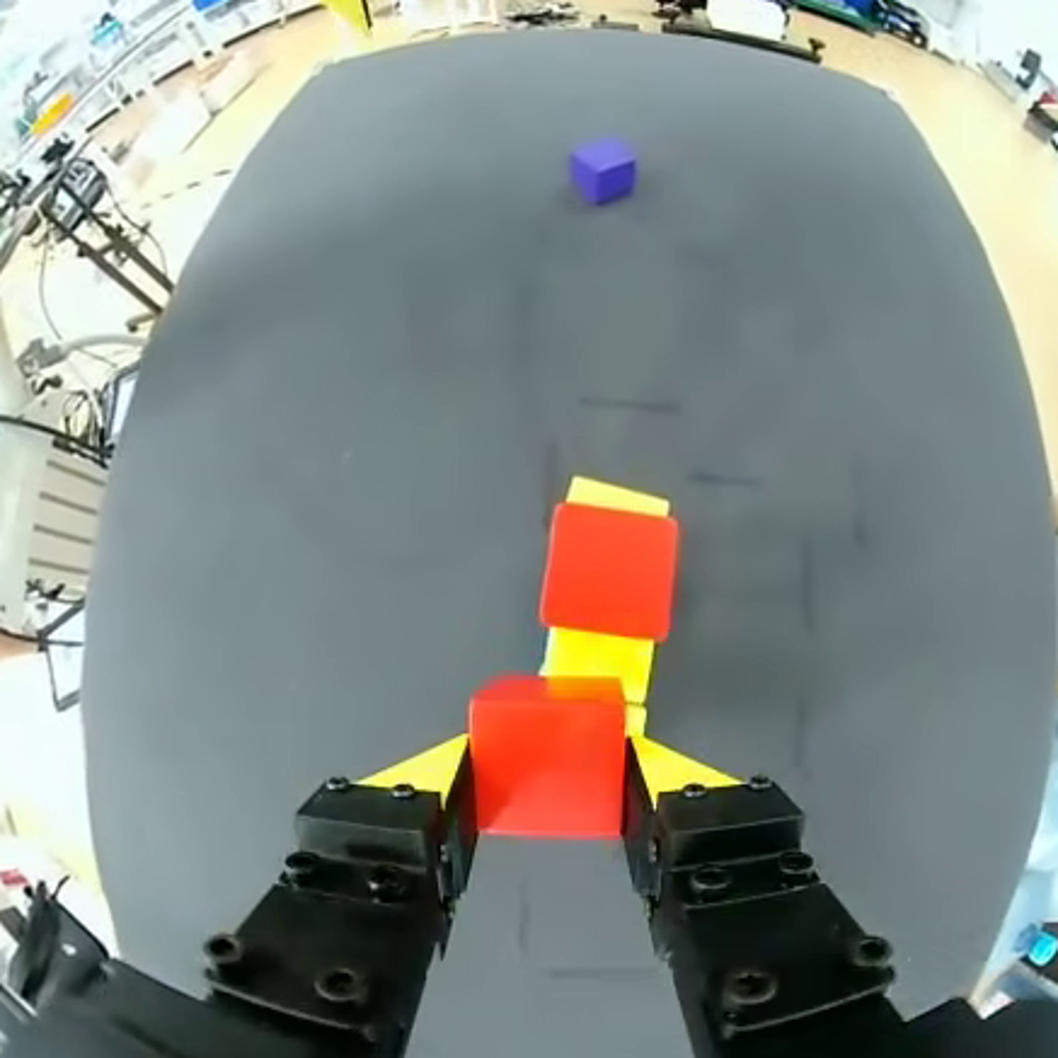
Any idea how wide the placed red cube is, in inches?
1.2
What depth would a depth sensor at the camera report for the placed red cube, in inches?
4.7
